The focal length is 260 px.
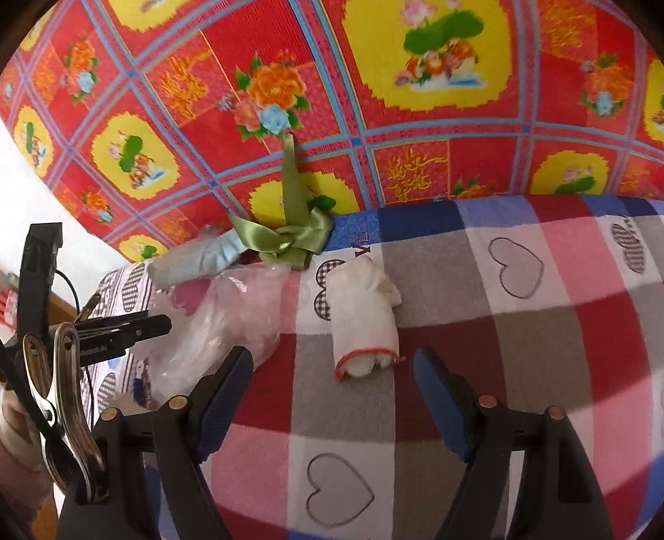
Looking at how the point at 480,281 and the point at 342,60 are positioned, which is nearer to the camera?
the point at 342,60

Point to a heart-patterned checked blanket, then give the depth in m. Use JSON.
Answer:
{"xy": [526, 335], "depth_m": 0.141}

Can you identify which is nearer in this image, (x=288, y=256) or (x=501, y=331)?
(x=501, y=331)

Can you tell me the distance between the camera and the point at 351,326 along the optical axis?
163 mm

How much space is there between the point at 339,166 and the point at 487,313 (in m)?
0.169

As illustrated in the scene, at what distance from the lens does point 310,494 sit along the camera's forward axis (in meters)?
0.130

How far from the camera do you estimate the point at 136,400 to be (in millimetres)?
218

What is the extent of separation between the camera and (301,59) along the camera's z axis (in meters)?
0.138

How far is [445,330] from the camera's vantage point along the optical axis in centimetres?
16.6

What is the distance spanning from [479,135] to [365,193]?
12.0 centimetres

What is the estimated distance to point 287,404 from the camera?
17.4 cm

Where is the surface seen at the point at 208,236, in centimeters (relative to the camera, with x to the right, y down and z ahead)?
(-14.0, -3.9, 27.5)

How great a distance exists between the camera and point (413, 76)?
0.141m

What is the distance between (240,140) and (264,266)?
11.6 cm

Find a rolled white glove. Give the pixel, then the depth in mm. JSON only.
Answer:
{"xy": [364, 322], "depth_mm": 161}

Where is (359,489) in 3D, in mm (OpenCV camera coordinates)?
(18, 140, 124)

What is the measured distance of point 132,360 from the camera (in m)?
0.257

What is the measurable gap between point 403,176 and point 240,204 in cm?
17.0

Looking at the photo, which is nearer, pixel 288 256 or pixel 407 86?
pixel 407 86
